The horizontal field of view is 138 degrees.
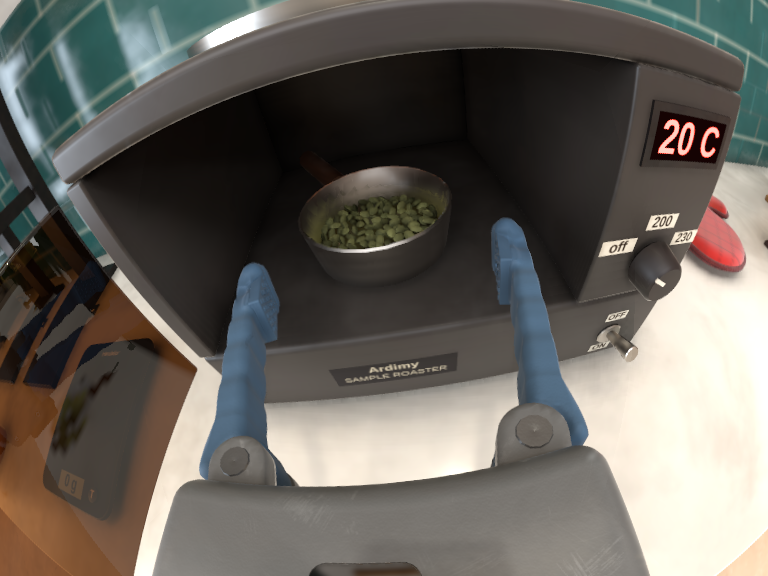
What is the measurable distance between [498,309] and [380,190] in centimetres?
14.6

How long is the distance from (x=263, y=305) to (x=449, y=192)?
0.142 meters

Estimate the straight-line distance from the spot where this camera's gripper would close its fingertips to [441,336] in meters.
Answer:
0.056

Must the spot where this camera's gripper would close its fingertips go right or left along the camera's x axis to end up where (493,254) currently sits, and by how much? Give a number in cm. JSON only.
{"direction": "right", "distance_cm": 6.2}

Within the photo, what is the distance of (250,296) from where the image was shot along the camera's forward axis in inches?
5.74

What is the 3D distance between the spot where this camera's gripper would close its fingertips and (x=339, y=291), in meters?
0.049

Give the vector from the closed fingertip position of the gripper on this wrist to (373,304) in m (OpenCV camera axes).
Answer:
(-0.004, 0.024, 0.024)

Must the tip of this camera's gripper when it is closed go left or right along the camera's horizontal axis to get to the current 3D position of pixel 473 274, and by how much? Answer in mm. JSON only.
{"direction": "right", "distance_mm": 61}

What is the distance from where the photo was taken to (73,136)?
0.077 meters

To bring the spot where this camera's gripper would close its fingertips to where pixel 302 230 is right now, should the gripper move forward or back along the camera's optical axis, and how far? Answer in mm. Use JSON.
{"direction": "forward", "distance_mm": 31}

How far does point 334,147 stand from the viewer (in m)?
0.354

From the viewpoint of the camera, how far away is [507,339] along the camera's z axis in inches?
7.59

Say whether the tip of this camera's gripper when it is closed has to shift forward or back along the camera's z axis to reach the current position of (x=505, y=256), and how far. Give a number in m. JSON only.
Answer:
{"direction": "back", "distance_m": 0.042}

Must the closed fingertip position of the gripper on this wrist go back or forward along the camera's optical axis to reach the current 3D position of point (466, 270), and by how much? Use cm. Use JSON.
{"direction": "forward", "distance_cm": 3.1}

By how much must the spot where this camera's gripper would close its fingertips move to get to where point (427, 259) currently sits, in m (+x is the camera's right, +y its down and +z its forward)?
(0.031, -0.005, 0.029)

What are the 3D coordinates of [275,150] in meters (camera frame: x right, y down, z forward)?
(-0.132, -0.167, 0.349)

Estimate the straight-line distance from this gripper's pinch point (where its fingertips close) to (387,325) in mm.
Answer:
38

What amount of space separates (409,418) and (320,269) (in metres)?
0.129

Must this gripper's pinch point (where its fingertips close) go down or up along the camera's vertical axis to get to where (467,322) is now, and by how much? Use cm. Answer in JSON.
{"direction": "down", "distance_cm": 3.4}

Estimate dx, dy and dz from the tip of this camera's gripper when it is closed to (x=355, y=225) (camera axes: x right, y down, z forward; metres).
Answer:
(-0.020, -0.036, 0.076)
